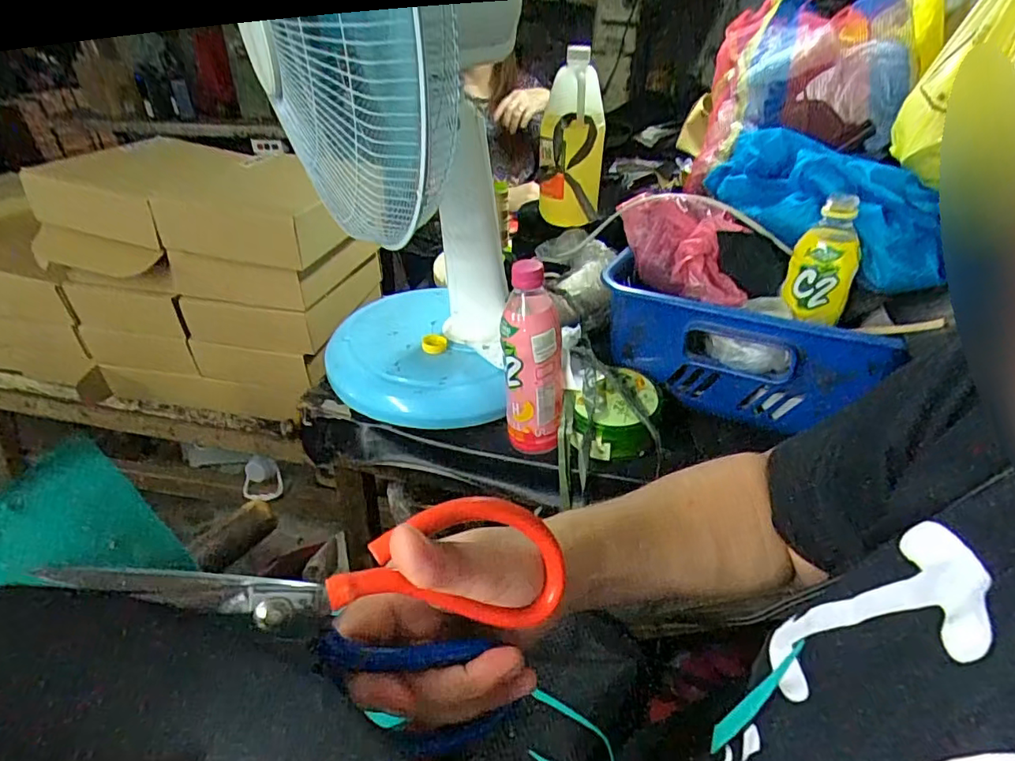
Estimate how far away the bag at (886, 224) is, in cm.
61.3
